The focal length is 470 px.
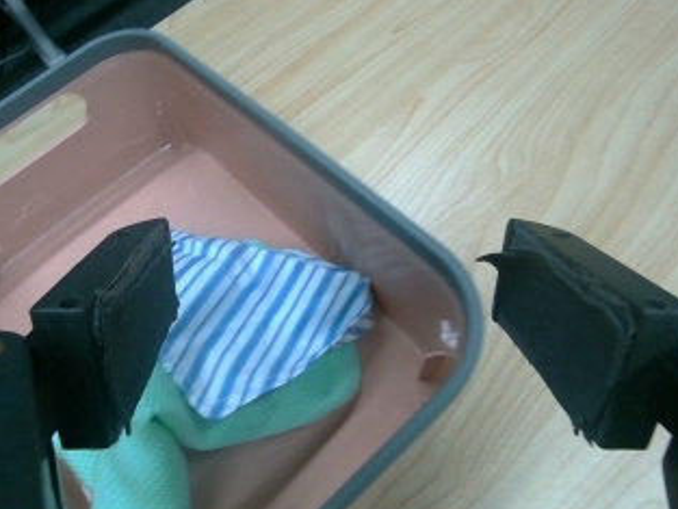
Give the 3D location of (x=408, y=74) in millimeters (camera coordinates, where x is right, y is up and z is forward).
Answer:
(48, 128, 340)

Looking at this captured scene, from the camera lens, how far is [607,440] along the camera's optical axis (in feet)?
0.26

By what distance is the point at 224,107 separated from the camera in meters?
0.24

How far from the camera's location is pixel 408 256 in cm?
18.6

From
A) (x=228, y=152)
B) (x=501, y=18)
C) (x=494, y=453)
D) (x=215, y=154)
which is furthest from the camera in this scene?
(x=501, y=18)

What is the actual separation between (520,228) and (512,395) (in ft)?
0.51

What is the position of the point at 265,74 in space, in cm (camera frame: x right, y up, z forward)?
(-5.7, 13.9, 35.9)

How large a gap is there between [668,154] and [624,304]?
0.866 ft

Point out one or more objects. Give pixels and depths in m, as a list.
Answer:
- mint green cloth (276,414): 0.201 m
- striped cloth (263,310): 0.220 m

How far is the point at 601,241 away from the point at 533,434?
0.11m

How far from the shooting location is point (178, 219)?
29.9cm

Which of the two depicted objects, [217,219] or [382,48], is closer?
[217,219]

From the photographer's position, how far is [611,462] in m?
0.21

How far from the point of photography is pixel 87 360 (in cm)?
6.9

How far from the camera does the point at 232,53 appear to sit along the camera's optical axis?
0.38m

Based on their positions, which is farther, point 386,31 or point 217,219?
point 386,31

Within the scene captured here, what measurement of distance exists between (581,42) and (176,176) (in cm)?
29.3

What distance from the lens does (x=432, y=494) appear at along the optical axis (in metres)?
0.21
